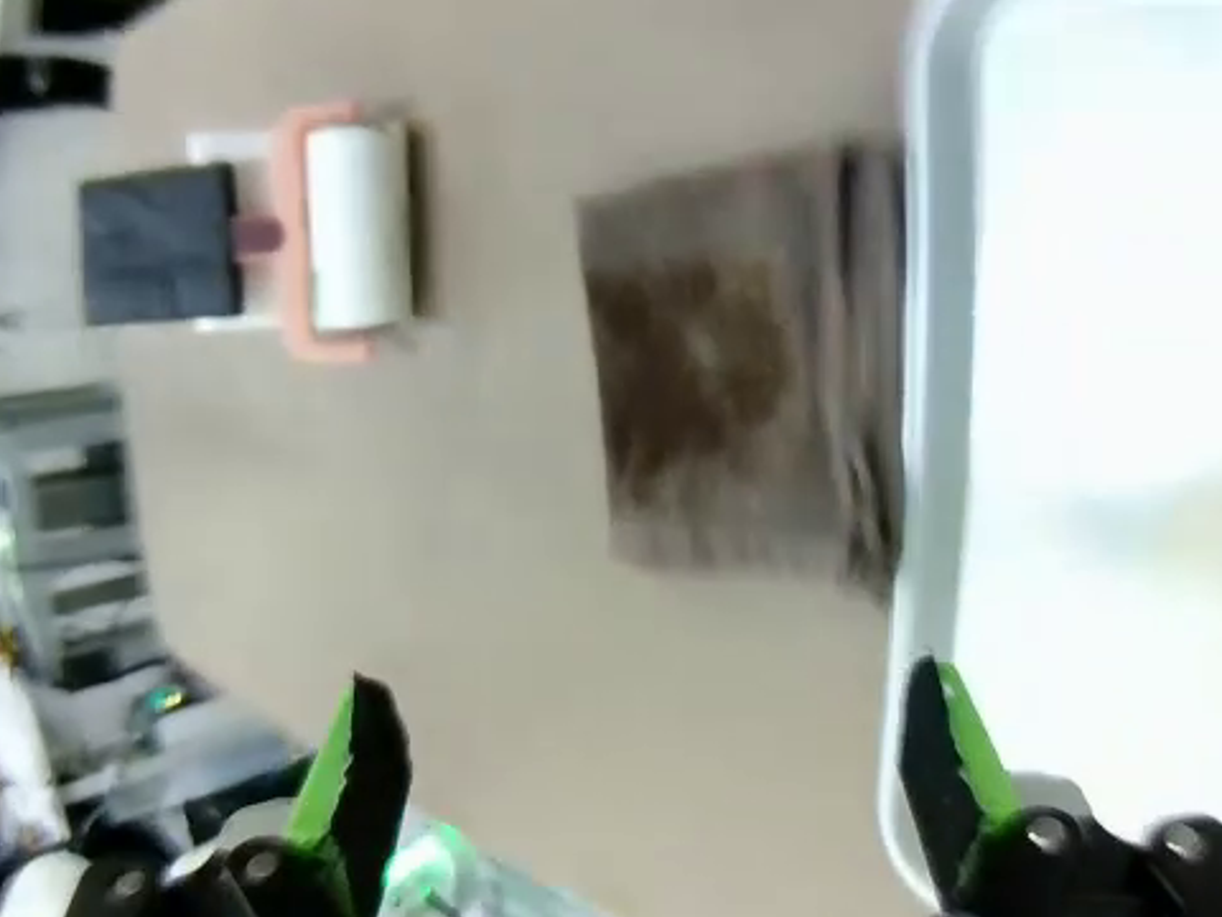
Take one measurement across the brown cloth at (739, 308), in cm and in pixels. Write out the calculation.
Real span ≈ 16.2 cm
Endpoints: (739, 166), (739, 566)
Span in pixels = 566 − 166 = 400 px
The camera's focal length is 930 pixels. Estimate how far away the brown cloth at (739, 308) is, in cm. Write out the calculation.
Distance = focal length × real span ÷ span in pixels = 930 × 16.2 ÷ 400 = 37.7 cm
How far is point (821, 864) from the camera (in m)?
0.375
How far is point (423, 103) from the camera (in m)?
0.471
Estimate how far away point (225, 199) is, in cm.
44.2
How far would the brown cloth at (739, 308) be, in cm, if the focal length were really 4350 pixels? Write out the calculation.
Distance = focal length × real span ÷ span in pixels = 4350 × 16.2 ÷ 400 = 176.2 cm
